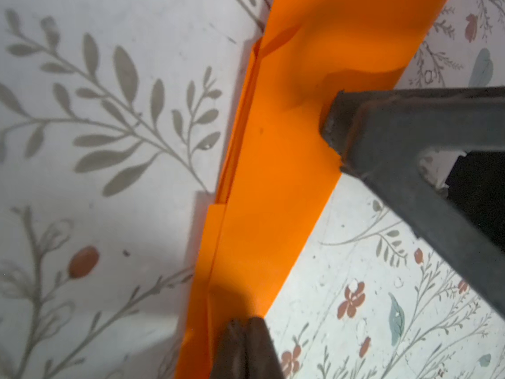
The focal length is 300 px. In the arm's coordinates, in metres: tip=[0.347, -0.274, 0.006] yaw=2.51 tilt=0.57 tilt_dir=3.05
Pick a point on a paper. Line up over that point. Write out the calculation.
Paper: pixel (286, 158)
Where the gripper would land: (236, 324)
Gap right in the picture ~ 0.017 m
Gap up in the picture ~ 0.051 m
Picture right, in the arm's axes = (cos(yaw), sin(yaw)) = (cos(2.51), sin(2.51)) = (-0.807, 0.590)
Picture up, in the arm's axes = (-sin(yaw), cos(yaw)) = (-0.590, -0.807)
Move = gap right * picture right + gap up * picture up = 0.017 * (-0.807, 0.590) + 0.051 * (-0.590, -0.807) = (-0.044, -0.031) m
Goal = tip + move = (0.347, -0.274) + (-0.044, -0.031) = (0.303, -0.305) m
Length of the move = sqrt((-0.044)**2 + (-0.031)**2) = 0.054 m
Lined up already (within 0.02 m)? 0.054 >= 0.02, so no
